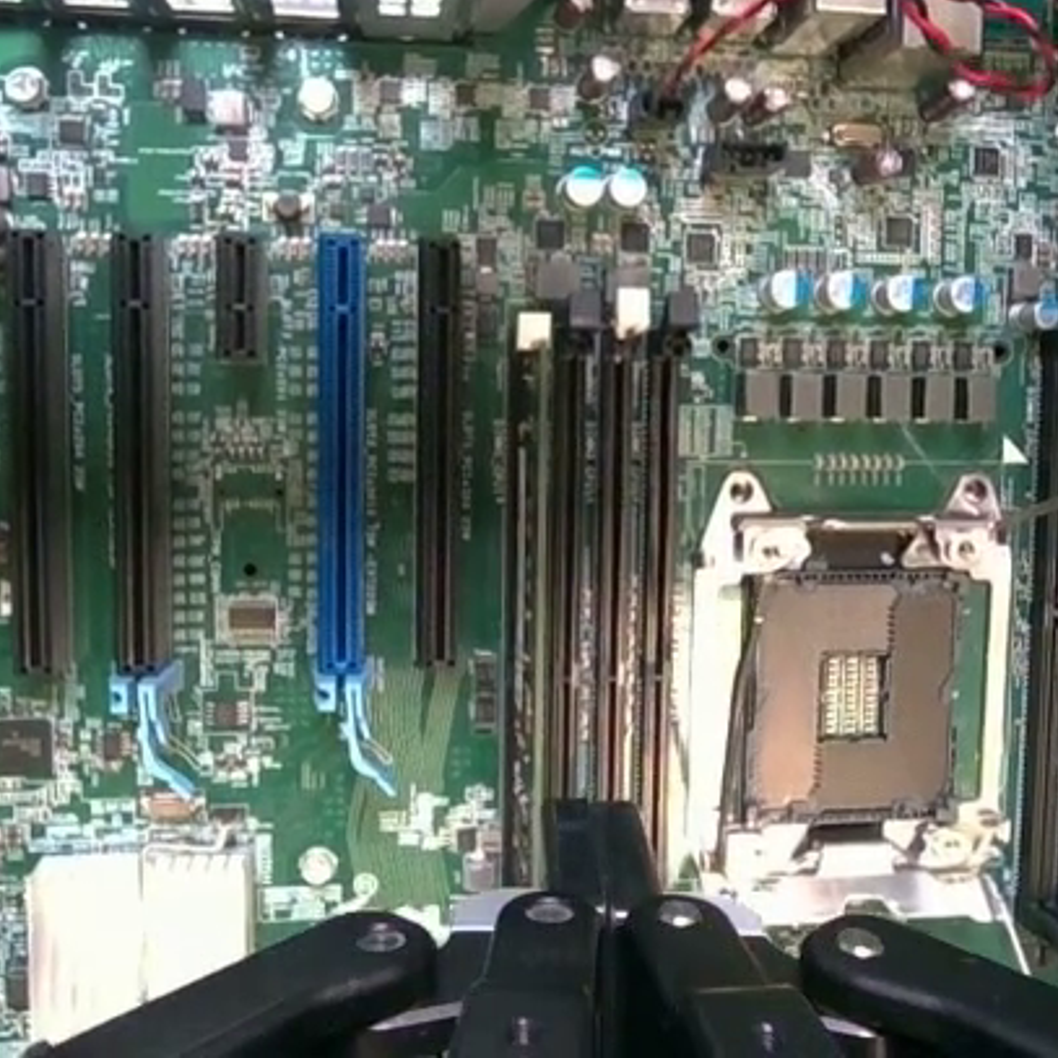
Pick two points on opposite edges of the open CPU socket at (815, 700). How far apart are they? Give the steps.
Real span ≈ 7.9 cm
Opposite edges: (679, 699), (1007, 703)
Span in pixels = √((1007 - 679)² + (703 - 699)²) = 328 px
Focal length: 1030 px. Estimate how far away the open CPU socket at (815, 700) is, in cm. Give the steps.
Depth = focal length · real span / span in pixels = 1030 · 7.9 / 328 = 24.8 cm
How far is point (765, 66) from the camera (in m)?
0.223
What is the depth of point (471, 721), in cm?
22.5
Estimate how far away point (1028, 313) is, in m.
0.229
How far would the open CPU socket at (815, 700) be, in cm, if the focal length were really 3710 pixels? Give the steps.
Depth = focal length · real span / span in pixels = 3710 · 7.9 / 328 = 89.4 cm
